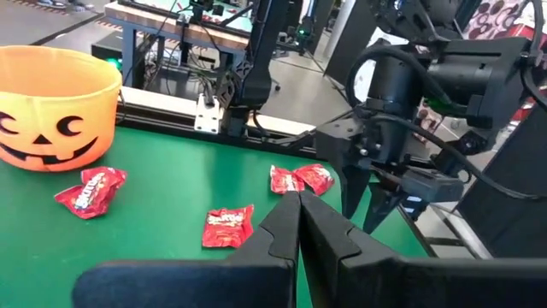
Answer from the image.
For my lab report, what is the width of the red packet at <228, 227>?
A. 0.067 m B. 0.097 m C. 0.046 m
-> A
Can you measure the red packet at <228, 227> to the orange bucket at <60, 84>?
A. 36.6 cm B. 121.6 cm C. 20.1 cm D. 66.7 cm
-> A
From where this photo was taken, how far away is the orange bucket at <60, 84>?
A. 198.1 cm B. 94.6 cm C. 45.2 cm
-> C
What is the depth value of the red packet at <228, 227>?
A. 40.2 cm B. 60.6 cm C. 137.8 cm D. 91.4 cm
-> A
